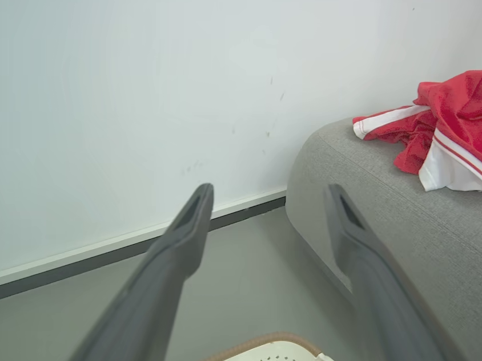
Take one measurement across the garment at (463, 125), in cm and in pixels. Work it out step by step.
True size ≈ 16.2 cm
Opposite edges: (460, 190), (466, 72)
Size in the image = sqrt((466 - 460)^2 + (190 - 72)^2) = 118 px
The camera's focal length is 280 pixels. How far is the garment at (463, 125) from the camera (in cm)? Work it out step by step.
Depth = focal length * true size / size in the image = 280 * 16.2 / 118 = 38.4 cm
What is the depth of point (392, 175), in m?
0.445
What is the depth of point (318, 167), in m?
0.536
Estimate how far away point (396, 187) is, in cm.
43.0
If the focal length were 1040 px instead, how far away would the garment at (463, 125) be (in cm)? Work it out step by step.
Depth = focal length * true size / size in the image = 1040 * 16.2 / 118 = 142.8 cm
